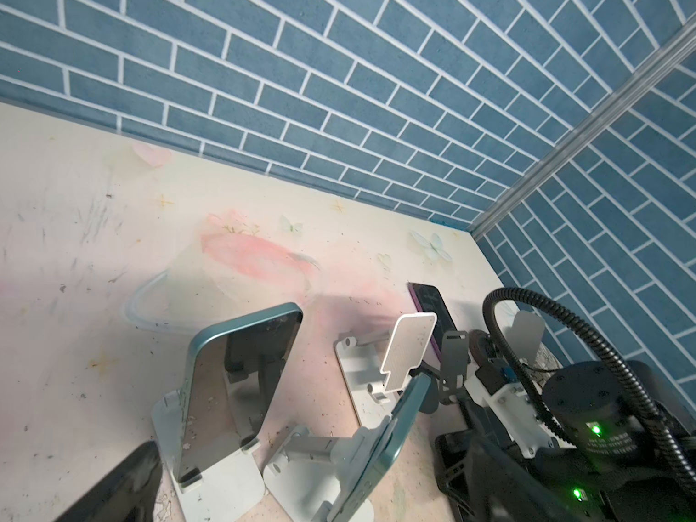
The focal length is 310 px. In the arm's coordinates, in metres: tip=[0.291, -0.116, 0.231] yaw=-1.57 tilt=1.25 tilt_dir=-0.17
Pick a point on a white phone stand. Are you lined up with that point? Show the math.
White phone stand: at (330, 459)
Spot straight below the gripper: below the picture
Error right in the picture ≈ 0.092 m
Error up in the picture ≈ 0.038 m
Picture right, in the arm's axes = (cos(yaw), sin(yaw)) = (cos(-1.57), sin(-1.57)) = (0.001, -1.000)
Picture up, in the arm's axes = (-sin(yaw), cos(yaw)) = (1.000, 0.001)
Move = error right × picture right + error up × picture up = 0.092 × (0.001, -1.000) + 0.038 × (1.000, 0.001) = (0.038, -0.092) m
Goal = tip + move = (0.291, -0.116) + (0.038, -0.092) = (0.329, -0.208) m
Distance to move = √(0.038² + (-0.092)²) = 0.100 m
Lined up (within 0.02 m)? 0.100 ≥ 0.02, so no
